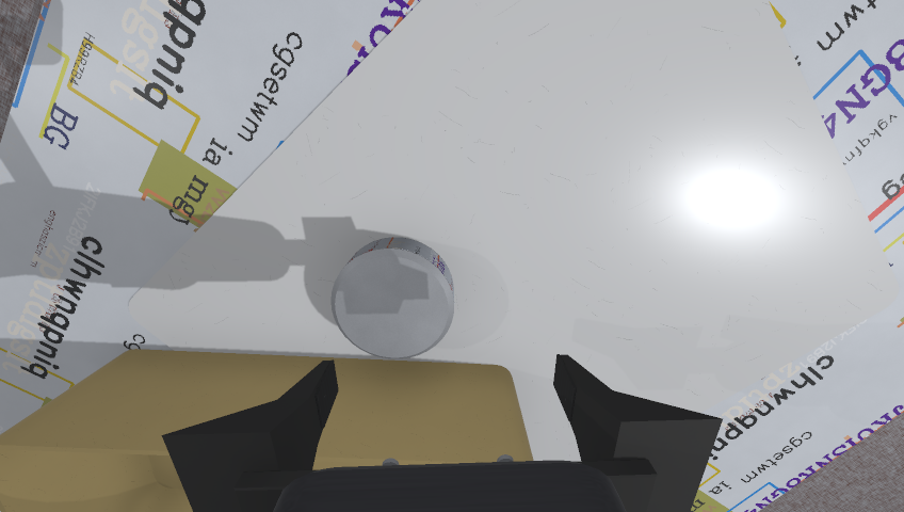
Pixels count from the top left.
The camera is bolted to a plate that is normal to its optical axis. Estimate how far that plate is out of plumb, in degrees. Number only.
71
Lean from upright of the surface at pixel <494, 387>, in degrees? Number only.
0
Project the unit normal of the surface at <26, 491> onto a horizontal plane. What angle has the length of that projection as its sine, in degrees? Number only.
90
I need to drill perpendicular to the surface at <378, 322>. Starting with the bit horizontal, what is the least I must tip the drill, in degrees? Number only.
90
